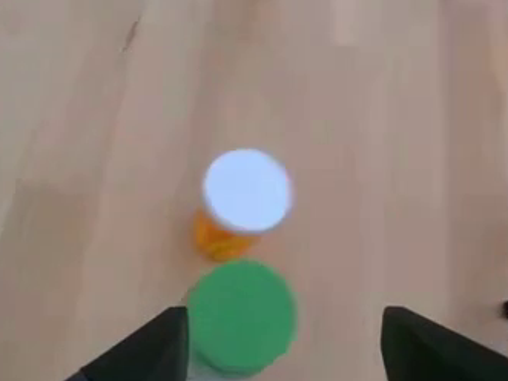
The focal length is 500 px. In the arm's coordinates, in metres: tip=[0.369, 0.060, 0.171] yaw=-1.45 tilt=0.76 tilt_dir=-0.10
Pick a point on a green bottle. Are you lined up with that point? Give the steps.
Green bottle: pixel (240, 321)
Going straight down, the gripper lands at: (216, 376)
Error right in the image ≈ 0.008 m
Error up in the image ≈ 0.020 m
Image right, in the arm's axes = (cos(yaw), sin(yaw)) = (cos(-1.45), sin(-1.45)) = (0.121, -0.993)
Image up, in the arm's axes = (-sin(yaw), cos(yaw)) = (0.993, 0.121)
Move = error right * image right + error up * image up = 0.008 * (0.121, -0.993) + 0.020 * (0.993, 0.121) = (0.021, -0.006) m
Target = tip + move = (0.369, 0.060) + (0.021, -0.006) = (0.390, 0.054) m
Distance to move = sqrt(0.021^2 + (-0.006)^2) = 0.022 m
Lined up (within 0.02 m)? 0.022 >= 0.02, so no
